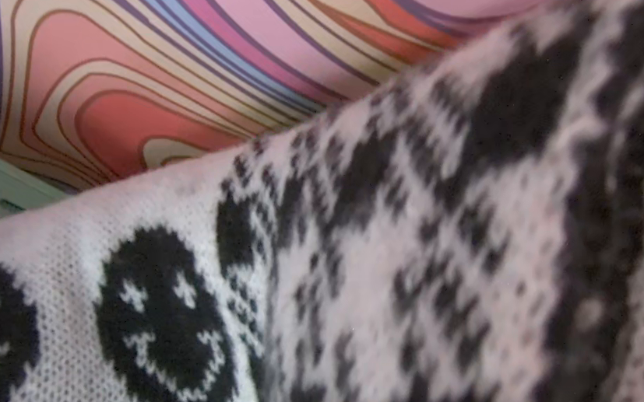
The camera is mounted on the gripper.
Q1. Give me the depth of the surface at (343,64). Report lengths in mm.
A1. Around 404 mm.

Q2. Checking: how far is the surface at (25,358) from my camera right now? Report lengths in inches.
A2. Around 8.3 in.

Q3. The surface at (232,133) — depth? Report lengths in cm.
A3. Around 46.0 cm.

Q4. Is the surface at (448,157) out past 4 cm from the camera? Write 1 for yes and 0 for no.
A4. 1

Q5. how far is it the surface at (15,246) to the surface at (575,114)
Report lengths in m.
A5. Around 0.235 m.

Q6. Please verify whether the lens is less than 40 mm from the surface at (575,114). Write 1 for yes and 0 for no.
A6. 0

